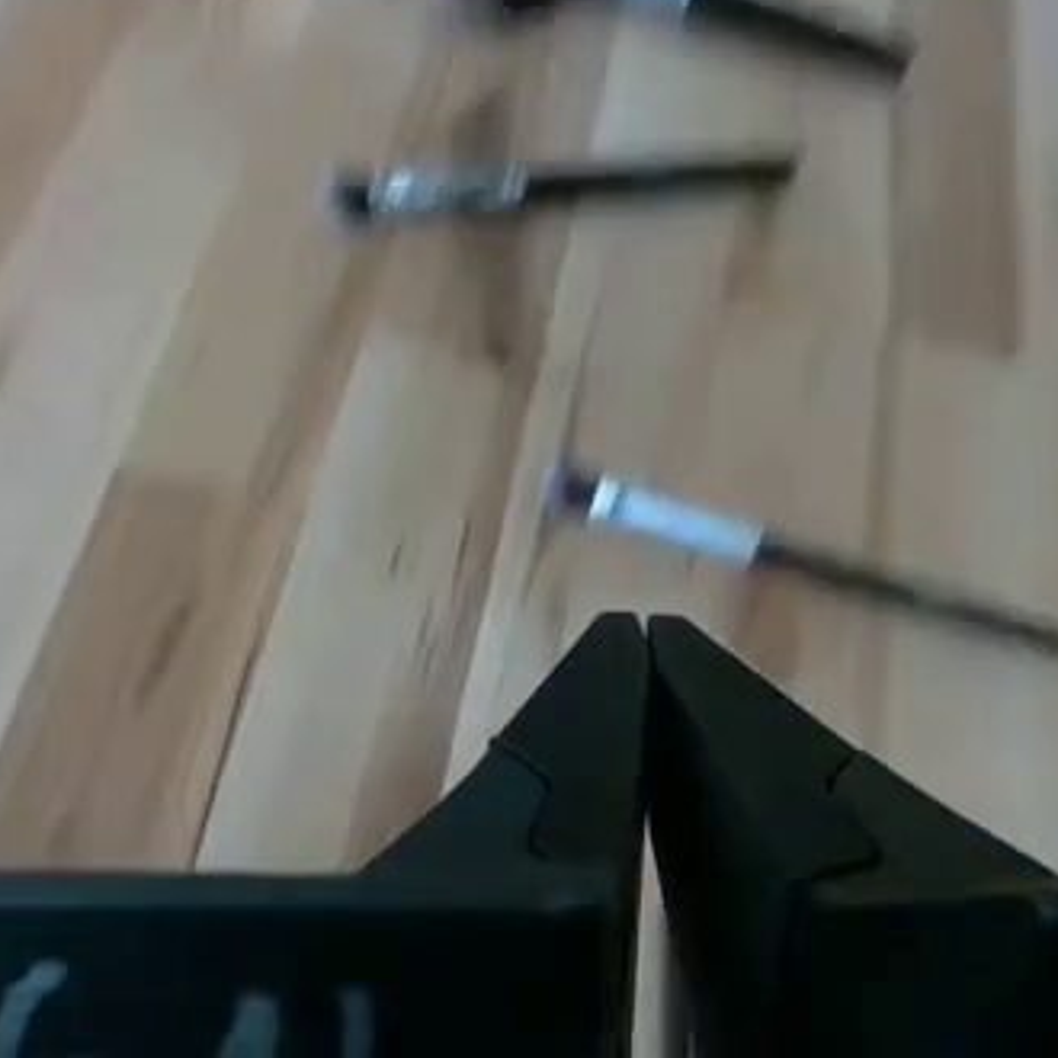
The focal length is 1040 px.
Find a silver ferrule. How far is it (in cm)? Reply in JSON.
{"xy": [636, 511], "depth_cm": 24.7}
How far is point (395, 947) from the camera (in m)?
0.035
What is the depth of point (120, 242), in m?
0.257
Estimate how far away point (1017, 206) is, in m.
0.315
